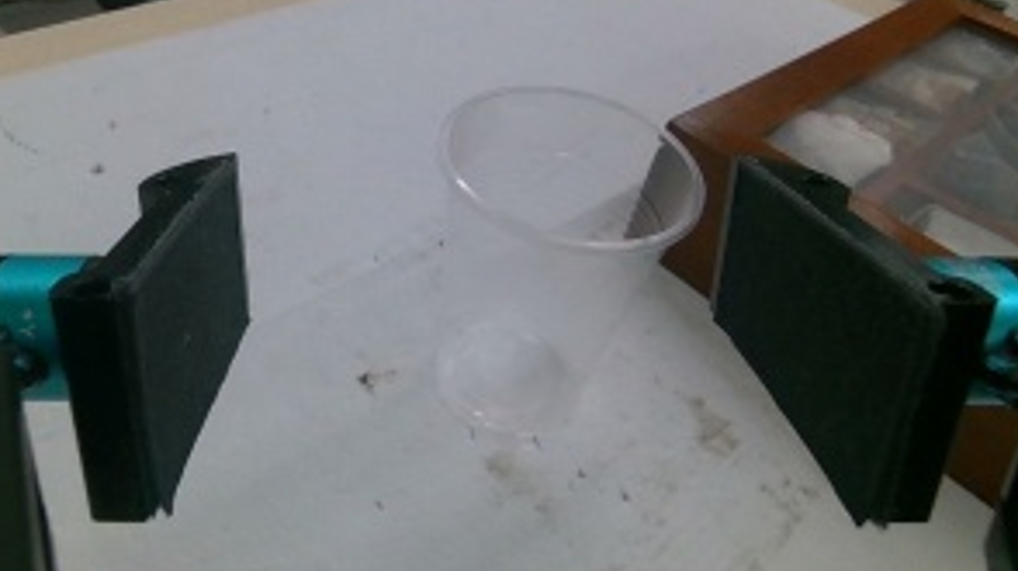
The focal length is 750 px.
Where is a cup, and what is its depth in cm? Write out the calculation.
Pixel: (569, 178)
Edge pixels: (565, 418), (573, 92)
Size in pixels = √((573 − 565)² + (418 − 92)²) = 326 px
Real size ≈ 10.2 cm
Depth = focal length × real size / size in pixels = 750 × 10.2 / 326 = 23.5 cm
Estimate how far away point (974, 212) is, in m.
0.275
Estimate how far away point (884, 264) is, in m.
0.076
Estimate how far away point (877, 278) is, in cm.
7.6
